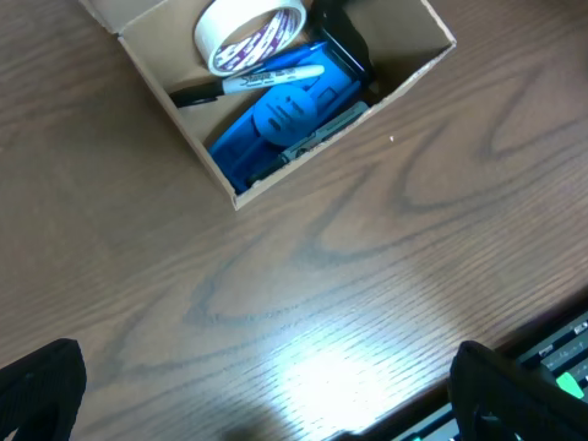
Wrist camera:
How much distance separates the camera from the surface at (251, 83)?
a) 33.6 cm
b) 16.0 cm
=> a) 33.6 cm
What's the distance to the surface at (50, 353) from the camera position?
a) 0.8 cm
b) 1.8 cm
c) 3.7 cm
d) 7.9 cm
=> d) 7.9 cm
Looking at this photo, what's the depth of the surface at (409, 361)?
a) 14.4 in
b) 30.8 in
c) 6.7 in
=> a) 14.4 in
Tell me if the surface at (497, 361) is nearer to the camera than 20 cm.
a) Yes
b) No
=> a) Yes
